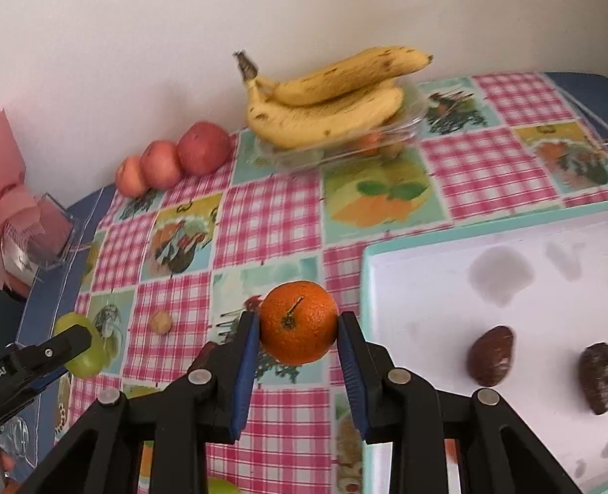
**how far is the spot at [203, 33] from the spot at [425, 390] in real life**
45.1 centimetres

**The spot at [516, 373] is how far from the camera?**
16.8 centimetres

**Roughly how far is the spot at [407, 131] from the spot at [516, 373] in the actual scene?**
23.4 centimetres

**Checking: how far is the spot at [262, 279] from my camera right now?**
29.1 centimetres

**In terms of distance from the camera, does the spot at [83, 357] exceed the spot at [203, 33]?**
no

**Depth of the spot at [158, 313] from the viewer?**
29.1 centimetres

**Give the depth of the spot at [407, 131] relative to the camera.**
26.6 centimetres

